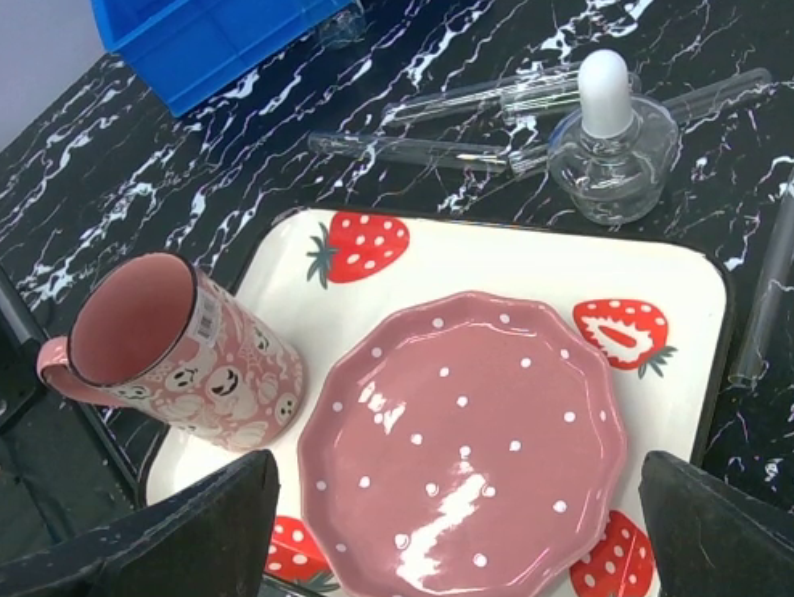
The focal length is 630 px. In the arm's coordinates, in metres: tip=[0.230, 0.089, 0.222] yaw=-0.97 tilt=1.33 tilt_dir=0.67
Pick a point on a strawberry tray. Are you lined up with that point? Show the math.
Strawberry tray: at (327, 272)
Going straight down, the gripper lands at: (574, 586)
Offset right in the image ≈ -0.166 m
Offset up in the image ≈ 0.232 m
Image right, in the arm's axes = (cos(yaw), sin(yaw)) = (cos(-0.97), sin(-0.97)) = (0.565, -0.825)
Image up, in the arm's axes = (-sin(yaw), cos(yaw)) = (0.825, 0.565)
Move = offset right × image right + offset up × image up = -0.166 × (0.565, -0.825) + 0.232 × (0.825, 0.565) = (0.098, 0.268) m
New position = tip + move = (0.230, 0.089) + (0.098, 0.268) = (0.328, 0.357) m
Length of the move = √(0.098² + 0.268²) = 0.285 m
Lined up (within 0.02 m)? 0.285 ≥ 0.02, so no
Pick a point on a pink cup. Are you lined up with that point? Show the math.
Pink cup: at (159, 343)
Going straight down, the gripper lands at: (574, 586)
Offset right in the image ≈ -0.194 m
Offset up in the image ≈ 0.116 m
Image right, in the arm's axes = (cos(yaw), sin(yaw)) = (cos(-0.97), sin(-0.97)) = (0.565, -0.825)
Image up, in the arm's axes = (-sin(yaw), cos(yaw)) = (0.825, 0.565)
Move = offset right × image right + offset up × image up = -0.194 × (0.565, -0.825) + 0.116 × (0.825, 0.565) = (-0.014, 0.226) m
New position = tip + move = (0.230, 0.089) + (-0.014, 0.226) = (0.216, 0.315) m
Length of the move = √((-0.014)² + 0.226²) = 0.226 m
Lined up (within 0.02 m)? 0.226 ≥ 0.02, so no
